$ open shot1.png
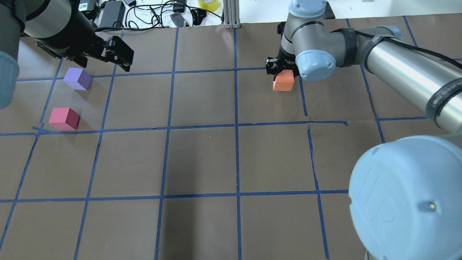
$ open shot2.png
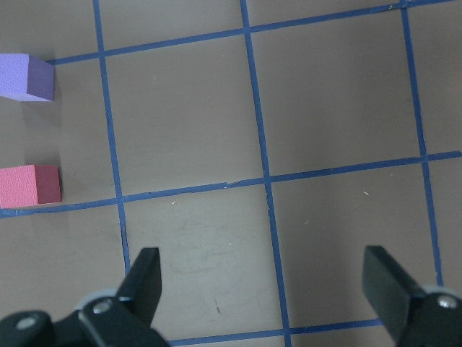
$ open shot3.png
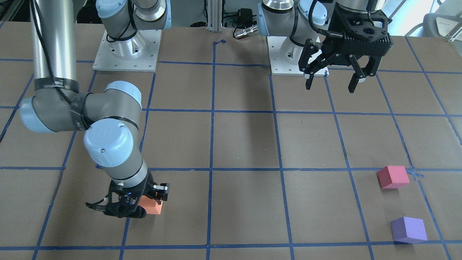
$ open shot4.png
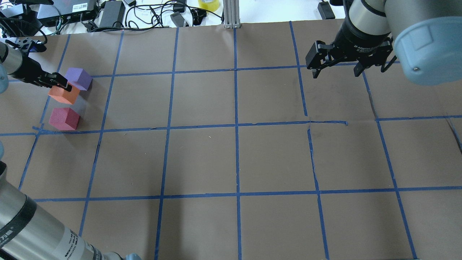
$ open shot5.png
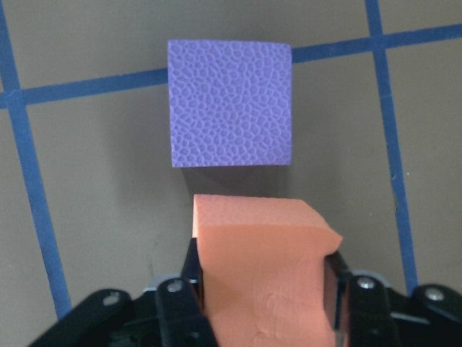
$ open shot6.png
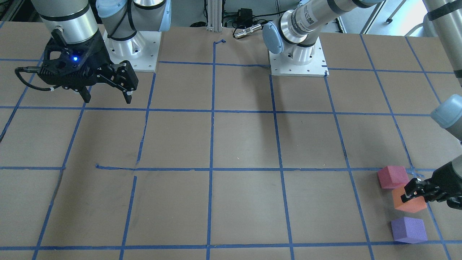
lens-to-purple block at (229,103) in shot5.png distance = 6.4 inches
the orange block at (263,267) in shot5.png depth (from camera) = 5.0 inches
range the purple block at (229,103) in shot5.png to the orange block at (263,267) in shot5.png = 3.1 inches
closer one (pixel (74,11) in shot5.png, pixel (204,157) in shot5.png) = pixel (204,157) in shot5.png
